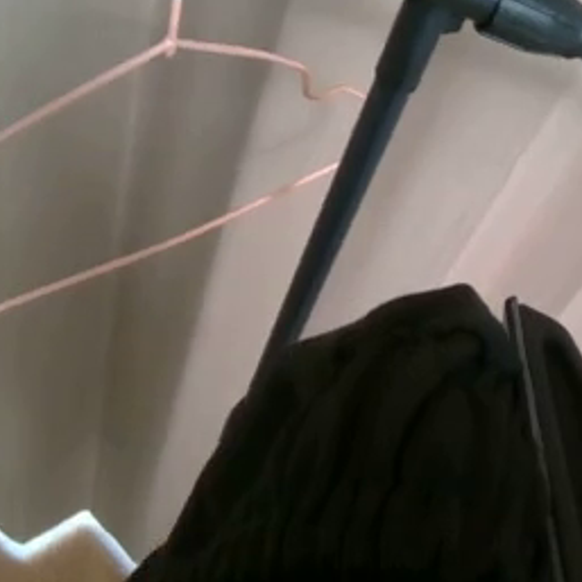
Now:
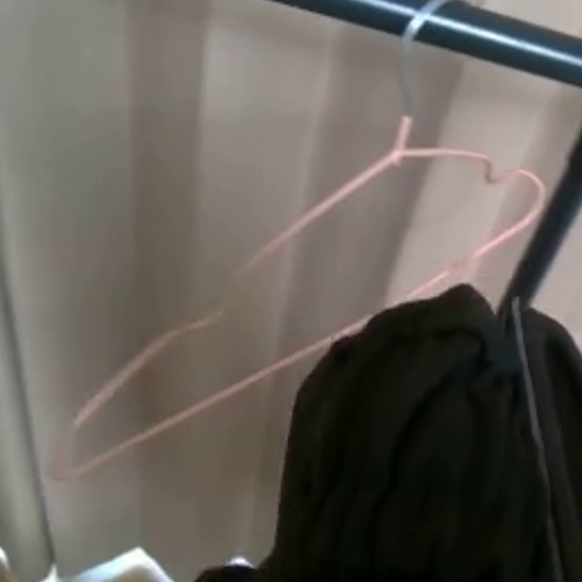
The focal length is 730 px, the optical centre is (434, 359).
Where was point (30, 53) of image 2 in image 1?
out of view
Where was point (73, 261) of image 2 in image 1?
out of view
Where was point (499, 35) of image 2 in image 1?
out of view
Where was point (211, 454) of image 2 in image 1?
[40, 400]
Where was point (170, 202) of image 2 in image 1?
out of view
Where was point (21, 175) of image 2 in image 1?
out of view
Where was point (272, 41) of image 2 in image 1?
out of view
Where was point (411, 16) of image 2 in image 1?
out of view
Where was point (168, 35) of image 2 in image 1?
out of view
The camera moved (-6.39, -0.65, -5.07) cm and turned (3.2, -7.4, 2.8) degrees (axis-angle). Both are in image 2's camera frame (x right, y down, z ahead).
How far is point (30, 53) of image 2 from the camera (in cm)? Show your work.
In image 1: out of view, so can't triangulate
Depth ≈ 59.2 cm
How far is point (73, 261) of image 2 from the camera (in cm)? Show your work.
In image 1: out of view, so can't triangulate
Depth ≈ 77.3 cm
